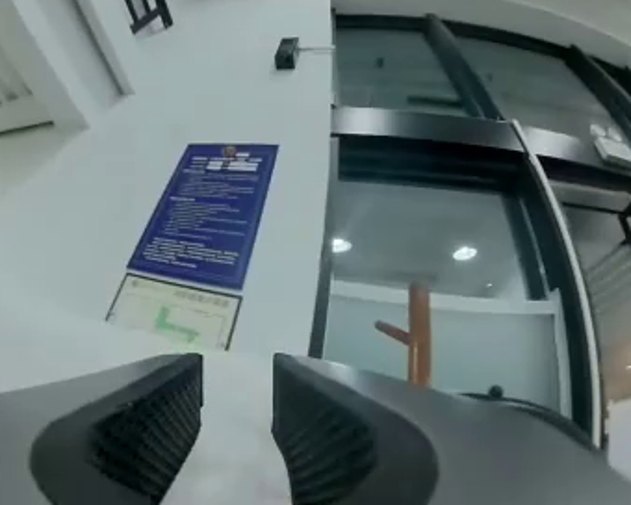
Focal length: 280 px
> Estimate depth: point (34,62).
roughly 58.8 cm
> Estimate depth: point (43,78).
roughly 66.4 cm
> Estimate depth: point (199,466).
roughly 41.2 cm
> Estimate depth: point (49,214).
roughly 66.1 cm
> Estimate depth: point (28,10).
roughly 43.4 cm
